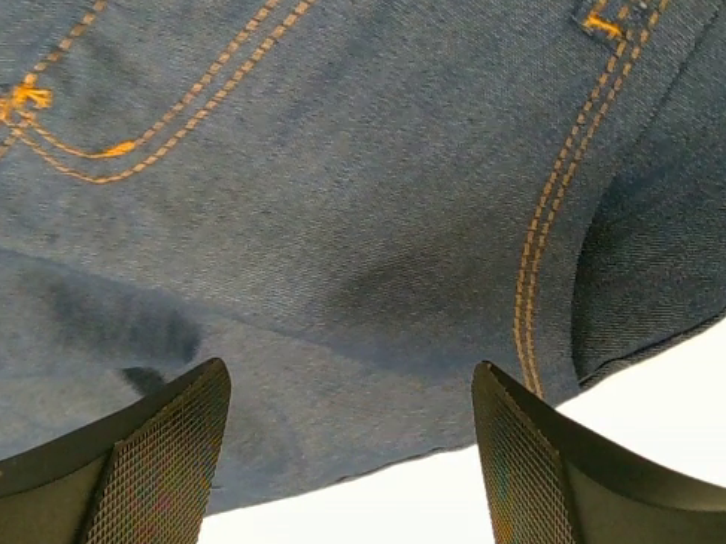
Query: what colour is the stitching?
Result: the stitching is orange.
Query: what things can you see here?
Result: i can see a piece of denim clothing on a white surface and two ridged gripper fingers.
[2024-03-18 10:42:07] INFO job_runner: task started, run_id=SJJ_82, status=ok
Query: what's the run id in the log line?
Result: SJJ_82
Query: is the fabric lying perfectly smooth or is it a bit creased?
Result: a bit creased
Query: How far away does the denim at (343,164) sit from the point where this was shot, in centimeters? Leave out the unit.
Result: 16.7
